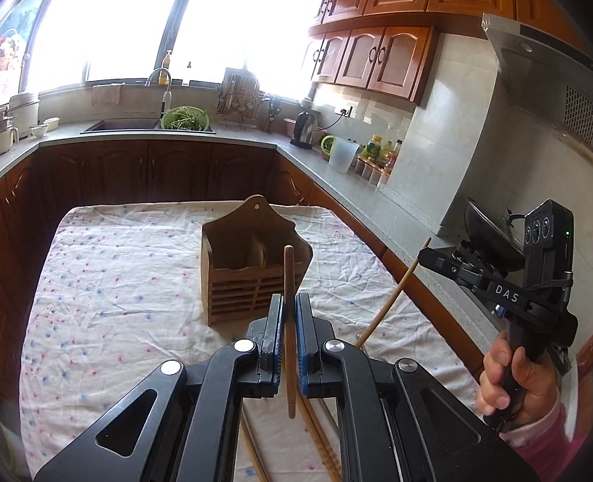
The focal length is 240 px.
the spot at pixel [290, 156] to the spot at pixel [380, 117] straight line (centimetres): 67.8
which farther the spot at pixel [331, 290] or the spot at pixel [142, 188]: spot at pixel [142, 188]
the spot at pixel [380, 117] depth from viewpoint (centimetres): 129.8
